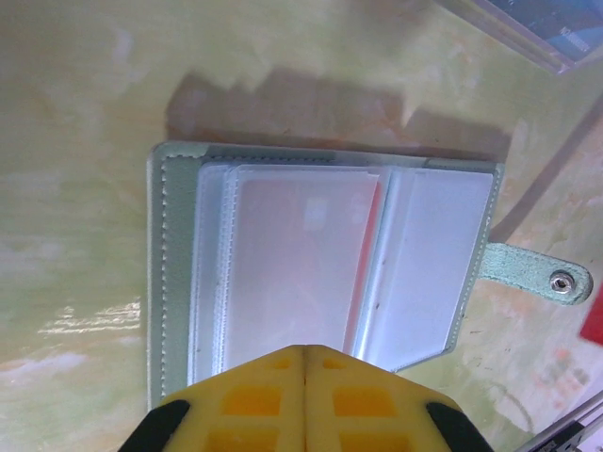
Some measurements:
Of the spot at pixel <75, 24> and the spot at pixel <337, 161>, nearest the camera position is the spot at pixel <75, 24>.
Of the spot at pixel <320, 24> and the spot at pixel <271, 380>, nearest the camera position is the spot at pixel <271, 380>.
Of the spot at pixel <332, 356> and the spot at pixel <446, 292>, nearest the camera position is the spot at pixel <332, 356>.
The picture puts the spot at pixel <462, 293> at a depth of 0.185 meters.
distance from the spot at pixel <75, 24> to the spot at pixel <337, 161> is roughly 0.079 meters
